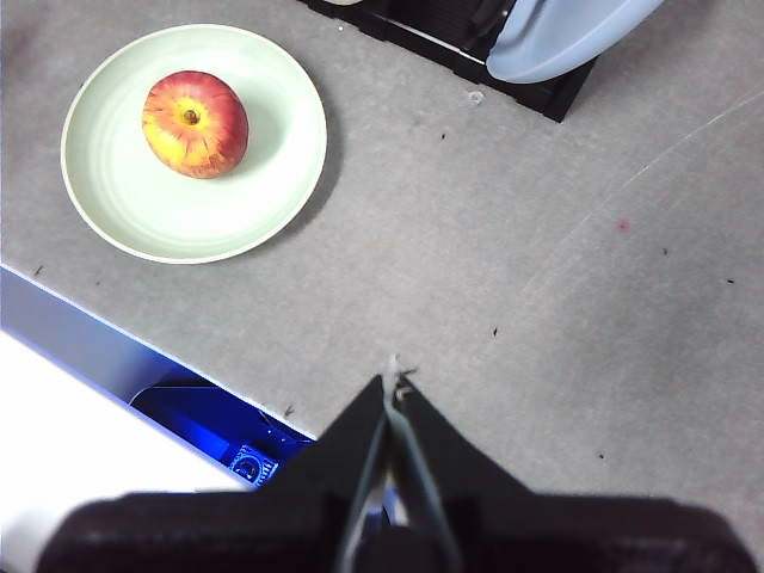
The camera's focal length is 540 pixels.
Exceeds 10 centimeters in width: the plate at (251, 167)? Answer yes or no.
Yes
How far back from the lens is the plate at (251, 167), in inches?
16.7 inches
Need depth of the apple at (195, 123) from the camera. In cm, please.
37.1 centimeters
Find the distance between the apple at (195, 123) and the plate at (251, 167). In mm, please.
61 millimeters
